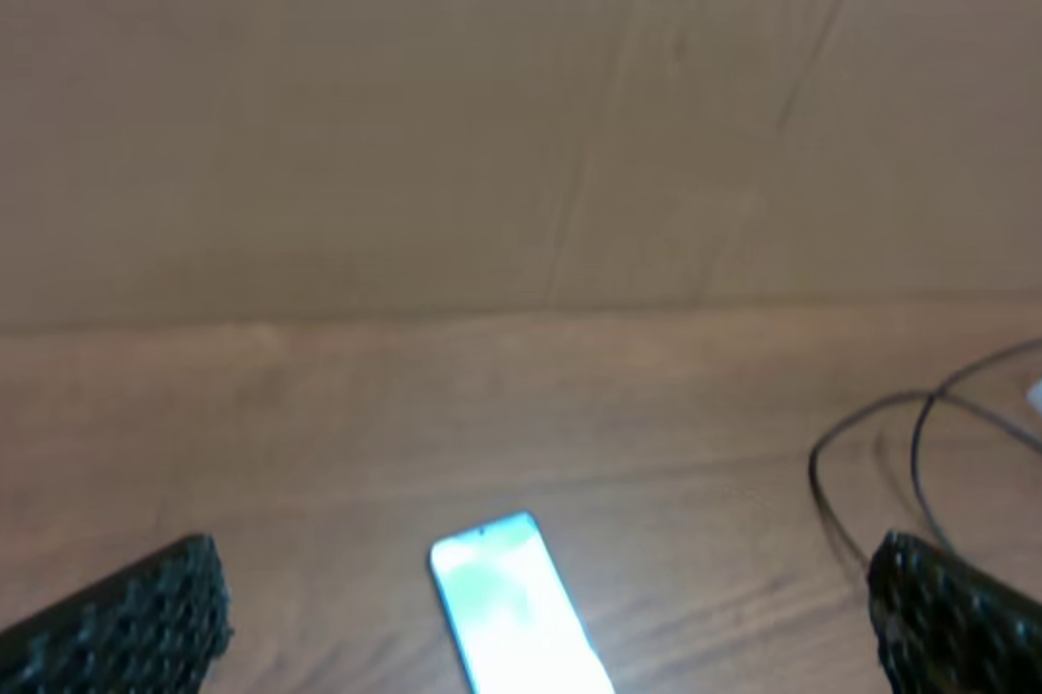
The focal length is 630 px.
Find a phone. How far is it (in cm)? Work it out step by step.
Position in the image: (520, 635)
Endpoints: (455, 641), (570, 600)
Span in the image = √((570 − 455)² + (641 − 600)²) = 122 px
Real span ≈ 7.4 cm
Distance from the camera = focal length × real span ÷ span in the image = 630 × 7.4 ÷ 122 = 38.2 cm
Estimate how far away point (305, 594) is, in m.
0.38
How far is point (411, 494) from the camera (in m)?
0.43
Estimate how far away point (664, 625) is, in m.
0.40
